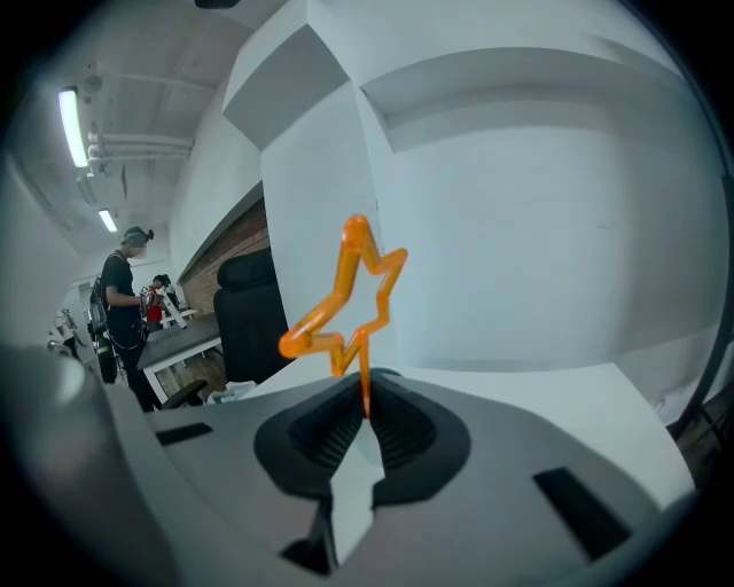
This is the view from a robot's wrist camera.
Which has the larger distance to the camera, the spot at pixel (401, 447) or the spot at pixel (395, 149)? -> the spot at pixel (395, 149)
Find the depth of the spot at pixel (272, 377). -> about 379 mm
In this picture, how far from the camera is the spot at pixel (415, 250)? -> about 476 mm
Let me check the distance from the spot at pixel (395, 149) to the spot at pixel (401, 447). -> about 617 mm
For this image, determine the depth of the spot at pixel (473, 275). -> about 419 mm
